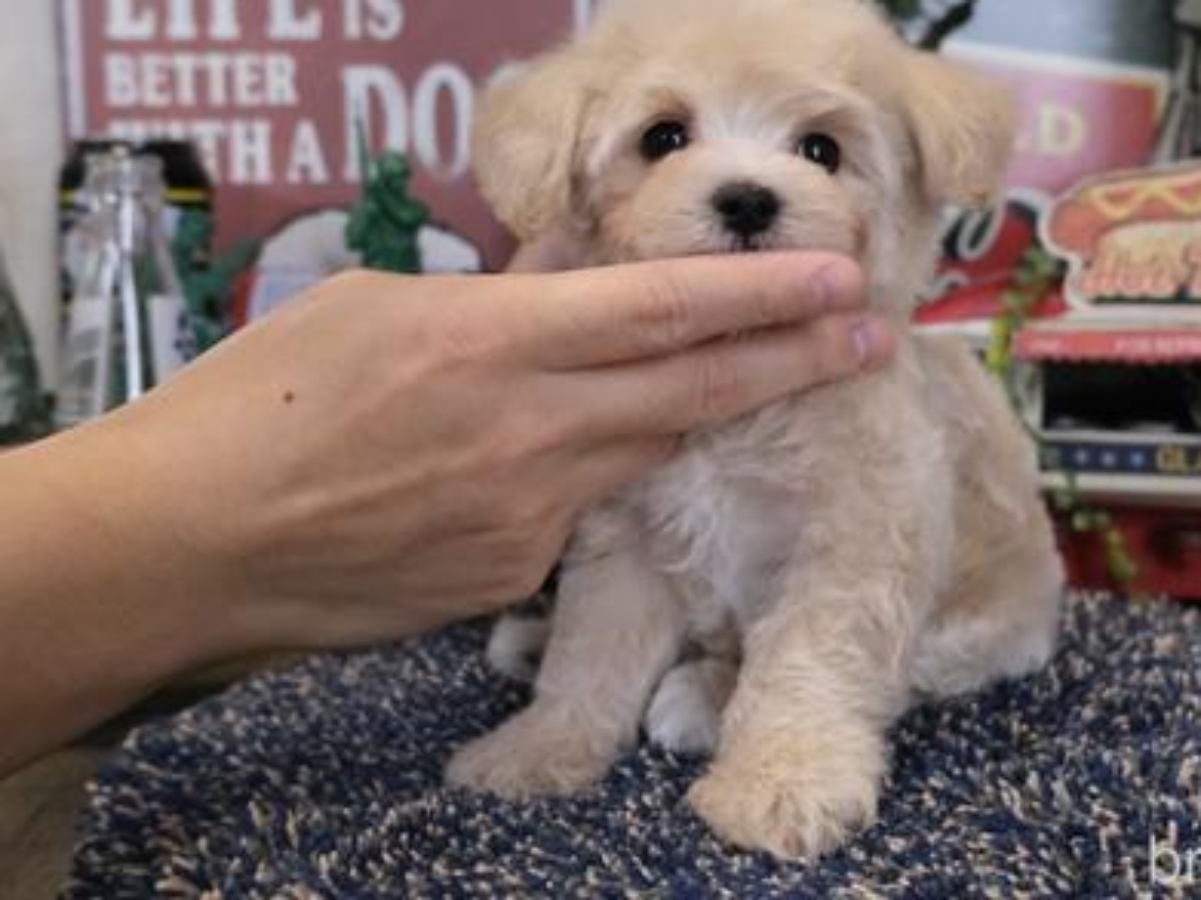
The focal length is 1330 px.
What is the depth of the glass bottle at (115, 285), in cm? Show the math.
Opposite edges: (125, 145), (109, 410)
Real size ≈ 9.7 cm
Size in the image = √((125 - 109)² + (410 - 145)²) = 265 px
Distance = focal length × real size / size in the image = 1330 × 9.7 / 265 = 48.7 cm
